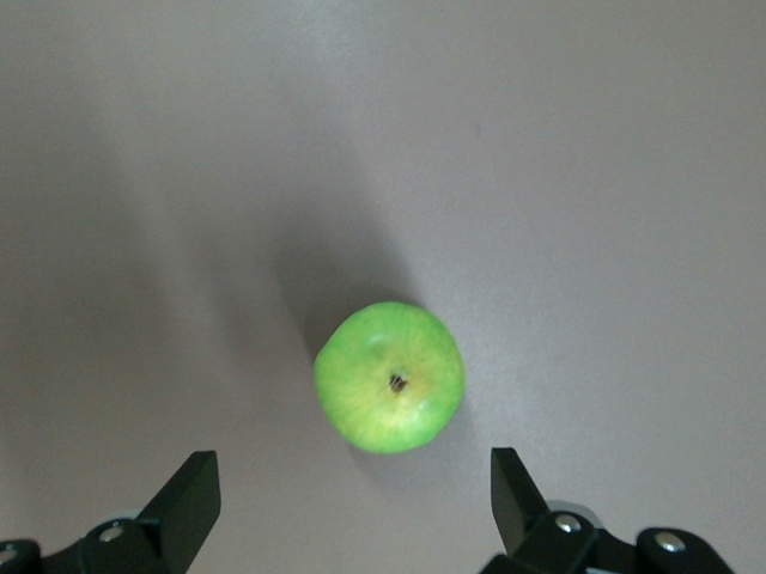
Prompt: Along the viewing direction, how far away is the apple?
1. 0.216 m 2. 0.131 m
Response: 1. 0.216 m

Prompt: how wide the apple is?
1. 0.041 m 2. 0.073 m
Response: 2. 0.073 m

